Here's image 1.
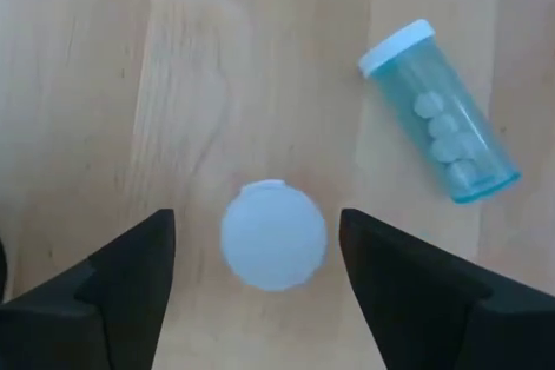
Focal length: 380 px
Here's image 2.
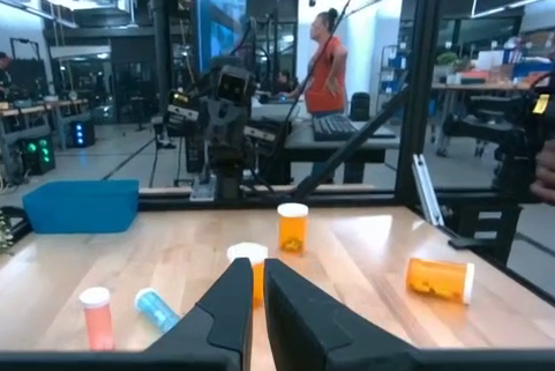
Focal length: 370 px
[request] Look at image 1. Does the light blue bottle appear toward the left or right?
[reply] right
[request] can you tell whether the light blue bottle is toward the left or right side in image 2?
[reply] left
